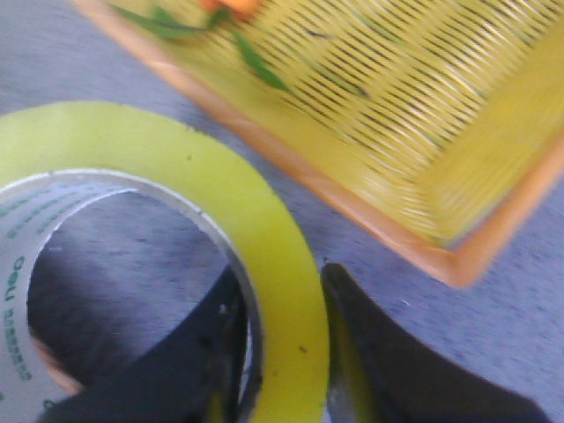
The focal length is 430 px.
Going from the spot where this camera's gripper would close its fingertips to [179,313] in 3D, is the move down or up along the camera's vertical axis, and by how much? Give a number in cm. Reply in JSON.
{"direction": "down", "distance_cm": 3.8}

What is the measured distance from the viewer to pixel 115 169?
0.307 feet

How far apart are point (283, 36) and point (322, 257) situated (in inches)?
5.48

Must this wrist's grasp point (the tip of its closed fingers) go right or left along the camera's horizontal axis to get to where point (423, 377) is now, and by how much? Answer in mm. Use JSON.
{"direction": "right", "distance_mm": 21}

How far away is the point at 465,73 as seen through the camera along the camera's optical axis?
26.7cm

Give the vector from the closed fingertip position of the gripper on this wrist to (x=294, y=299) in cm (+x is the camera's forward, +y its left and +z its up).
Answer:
(-2.2, -0.3, 1.0)

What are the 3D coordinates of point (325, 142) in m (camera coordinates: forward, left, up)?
(0.241, -0.024, 0.029)

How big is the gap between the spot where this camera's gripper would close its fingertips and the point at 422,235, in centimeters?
11.1

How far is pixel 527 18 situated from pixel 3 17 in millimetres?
348

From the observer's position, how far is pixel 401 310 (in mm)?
251

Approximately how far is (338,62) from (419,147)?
73mm

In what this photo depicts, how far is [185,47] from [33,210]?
0.16m

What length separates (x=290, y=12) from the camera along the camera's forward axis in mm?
278

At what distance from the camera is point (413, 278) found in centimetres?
25.3

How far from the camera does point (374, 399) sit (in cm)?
6.3

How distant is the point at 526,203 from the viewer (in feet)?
0.66

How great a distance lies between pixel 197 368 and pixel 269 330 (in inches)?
1.19

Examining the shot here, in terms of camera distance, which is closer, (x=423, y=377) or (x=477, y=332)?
(x=423, y=377)

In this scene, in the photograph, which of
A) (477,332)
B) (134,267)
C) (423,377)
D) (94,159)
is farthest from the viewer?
(134,267)

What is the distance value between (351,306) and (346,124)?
186 mm

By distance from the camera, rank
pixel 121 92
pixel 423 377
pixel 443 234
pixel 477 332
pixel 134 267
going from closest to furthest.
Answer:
pixel 423 377 < pixel 443 234 < pixel 477 332 < pixel 134 267 < pixel 121 92

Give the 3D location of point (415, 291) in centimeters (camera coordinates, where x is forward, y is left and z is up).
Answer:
(25.2, -7.7, -5.6)

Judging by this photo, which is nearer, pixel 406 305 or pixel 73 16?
pixel 406 305

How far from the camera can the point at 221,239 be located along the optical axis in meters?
0.10

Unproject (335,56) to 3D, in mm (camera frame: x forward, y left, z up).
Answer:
(275, -33, 86)

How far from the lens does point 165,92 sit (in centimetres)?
28.7

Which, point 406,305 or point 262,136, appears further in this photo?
point 406,305
